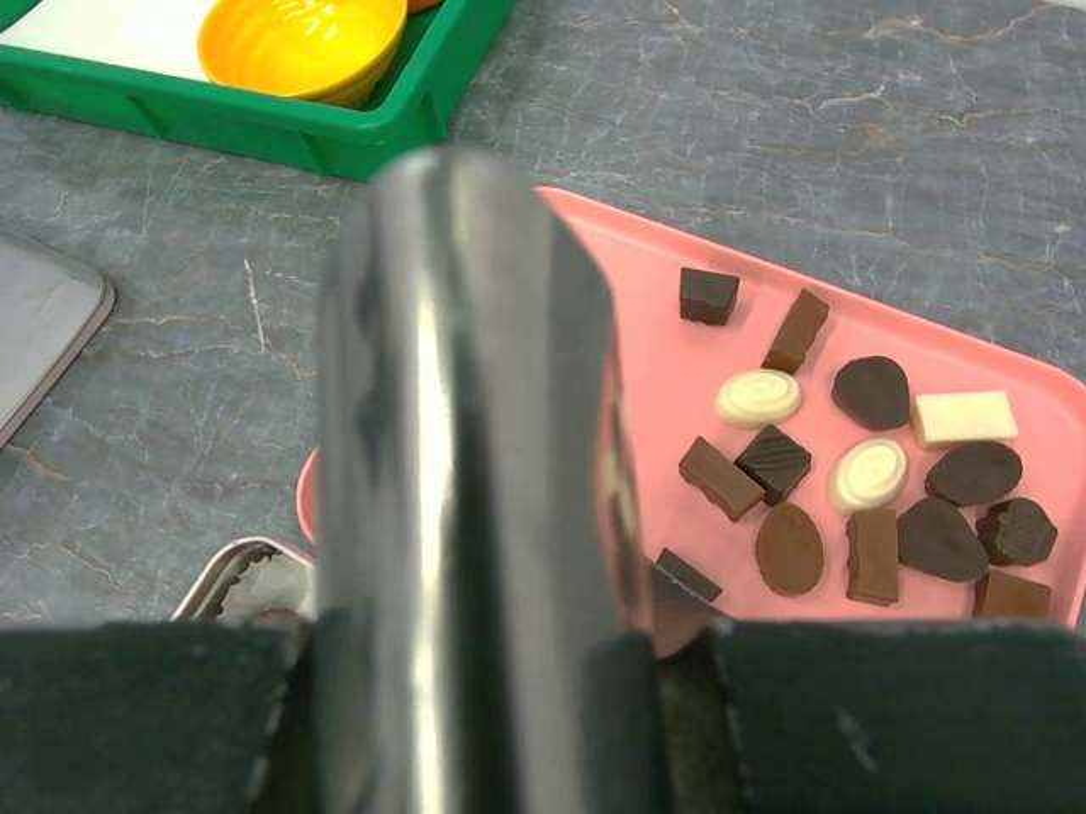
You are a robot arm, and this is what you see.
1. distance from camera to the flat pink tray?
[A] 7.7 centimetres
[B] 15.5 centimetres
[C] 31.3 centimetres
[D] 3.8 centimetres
C
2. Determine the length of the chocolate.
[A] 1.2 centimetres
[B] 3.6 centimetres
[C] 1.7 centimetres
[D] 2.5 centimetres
B
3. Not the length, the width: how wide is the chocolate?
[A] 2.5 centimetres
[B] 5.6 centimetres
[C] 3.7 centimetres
A
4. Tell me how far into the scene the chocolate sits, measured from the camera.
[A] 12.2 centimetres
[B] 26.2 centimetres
B
